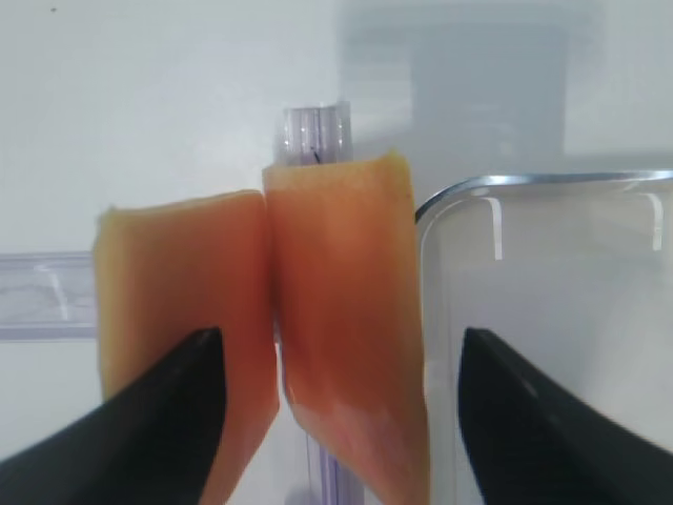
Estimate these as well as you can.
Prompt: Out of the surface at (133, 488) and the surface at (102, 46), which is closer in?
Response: Going with the surface at (133, 488).

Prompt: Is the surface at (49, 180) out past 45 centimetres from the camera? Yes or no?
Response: no

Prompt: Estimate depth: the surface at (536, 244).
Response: The camera is 19.3 centimetres from the surface at (536, 244).

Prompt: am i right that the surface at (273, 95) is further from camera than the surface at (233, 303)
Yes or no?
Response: yes

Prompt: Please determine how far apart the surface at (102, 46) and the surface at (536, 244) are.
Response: Looks like 17.5 centimetres.

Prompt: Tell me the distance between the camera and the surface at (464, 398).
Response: I'd estimate 11.4 centimetres.

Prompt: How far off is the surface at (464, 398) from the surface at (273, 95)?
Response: approx 12.4 centimetres

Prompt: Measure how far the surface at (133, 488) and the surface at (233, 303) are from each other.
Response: Straight line: 6.6 centimetres.

